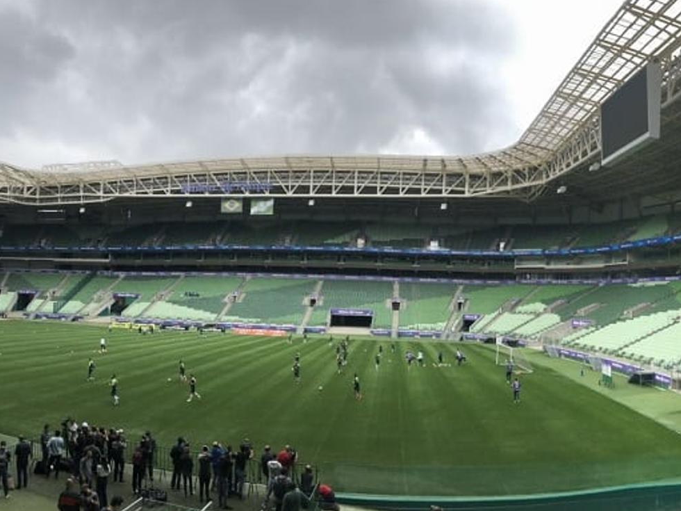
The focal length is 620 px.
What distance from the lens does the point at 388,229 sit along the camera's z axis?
7690cm

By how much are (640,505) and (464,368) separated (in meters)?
24.4

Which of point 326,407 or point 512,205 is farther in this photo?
point 512,205

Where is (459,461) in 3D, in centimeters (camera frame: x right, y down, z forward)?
(303, 538, 1638)

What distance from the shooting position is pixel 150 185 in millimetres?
64753

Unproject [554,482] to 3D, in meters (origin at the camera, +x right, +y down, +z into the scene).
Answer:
(4.91, 5.30, 14.87)

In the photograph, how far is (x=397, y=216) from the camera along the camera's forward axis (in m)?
77.8

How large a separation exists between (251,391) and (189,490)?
38.6ft

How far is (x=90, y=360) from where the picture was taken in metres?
28.8

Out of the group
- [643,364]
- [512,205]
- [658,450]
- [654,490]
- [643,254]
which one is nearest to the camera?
[654,490]

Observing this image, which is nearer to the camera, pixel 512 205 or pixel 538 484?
pixel 538 484

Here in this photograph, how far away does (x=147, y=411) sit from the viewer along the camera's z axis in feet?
66.1

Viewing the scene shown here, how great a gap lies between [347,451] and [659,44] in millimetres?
25486

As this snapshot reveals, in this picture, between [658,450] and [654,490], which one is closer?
[654,490]

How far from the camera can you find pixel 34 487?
12.6m

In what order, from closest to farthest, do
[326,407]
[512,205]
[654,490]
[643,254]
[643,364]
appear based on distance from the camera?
[654,490] → [326,407] → [643,364] → [643,254] → [512,205]

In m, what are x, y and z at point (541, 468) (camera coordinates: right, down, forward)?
(4.94, 5.34, 15.93)

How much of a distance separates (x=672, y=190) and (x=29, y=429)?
58.3m

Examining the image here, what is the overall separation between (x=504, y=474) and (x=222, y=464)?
22.8ft

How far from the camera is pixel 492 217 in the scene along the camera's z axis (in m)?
75.3

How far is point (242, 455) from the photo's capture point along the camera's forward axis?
1306 cm

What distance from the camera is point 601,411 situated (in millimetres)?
24012

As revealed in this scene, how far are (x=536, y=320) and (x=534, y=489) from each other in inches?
1683
